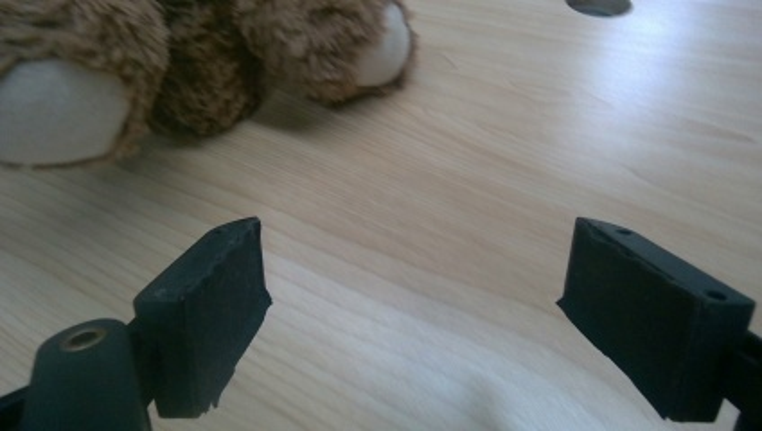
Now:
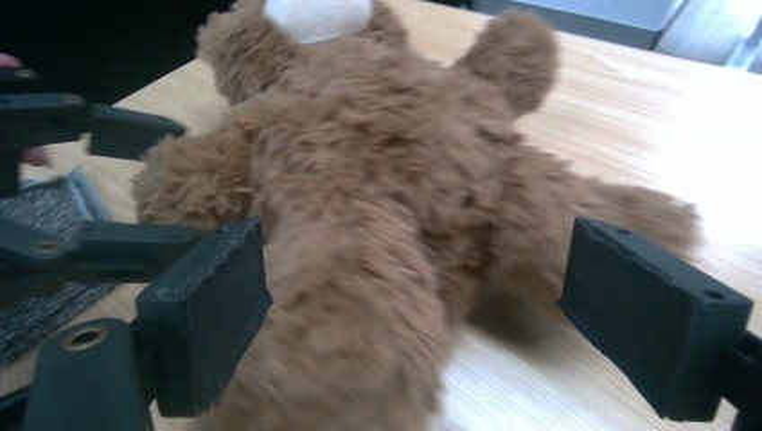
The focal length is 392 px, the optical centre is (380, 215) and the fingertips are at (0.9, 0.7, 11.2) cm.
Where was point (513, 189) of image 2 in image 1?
out of view
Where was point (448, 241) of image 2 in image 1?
[188, 10]
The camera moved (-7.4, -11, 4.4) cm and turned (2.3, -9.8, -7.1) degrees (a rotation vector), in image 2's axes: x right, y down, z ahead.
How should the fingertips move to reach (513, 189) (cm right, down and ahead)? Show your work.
Match in image 1: out of view, so can't triangulate
Depth ≈ 16.9 cm
Right of the camera = (x − centre x) × depth ÷ focal length = (513 − 380) × 16.9 ÷ 392 = 5.7 cm
Down from the camera = (y − centre y) × depth ÷ focal length = (189 − 215) × 16.9 ÷ 392 = -1.1 cm
From the fingertips = (right, down, depth) − fingertips = (5.7, -1.1, 16.9) − (0.9, 0.7, 11.2) = (4.8, -1.8, 5.7) cm
Would the fingertips close on that exact spot? no
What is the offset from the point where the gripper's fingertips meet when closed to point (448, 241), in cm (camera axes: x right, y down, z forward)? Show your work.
Match in image 1: (188, 10)
Lens distortion: small
Without the rotation = (188, 10) rotated by (-2.3, 9.8, 7.1) degrees = (291, 25)
Parallax in y = 25 − 241 = -216 px
Pixels from centre = 25 − 215 = -190 px
Depth = (focal length × move down − pixels from centre × move ahead) ÷ parallax = (392 × (-11) − (-190) × 4.4) ÷ (-216) = (-4312 − (-836)) ÷ (-216) = -3476 ÷ (-216) = 16.1 cm
Right of the camera = (x − centre x) × depth ÷ focal length = (448 − 380) × 16.1 ÷ 392 = 2.8 cm
Down from the camera = (y − centre y) × depth ÷ focal length = (241 − 215) × 16.1 ÷ 392 = 1.1 cm
From the fingertips = (right, down, depth) − fingertips = (2.8, 1.1, 16.1) − (0.9, 0.7, 11.2) = (1.9, 0.4, 4.9) cm
Would the fingertips close on that exact spot? no
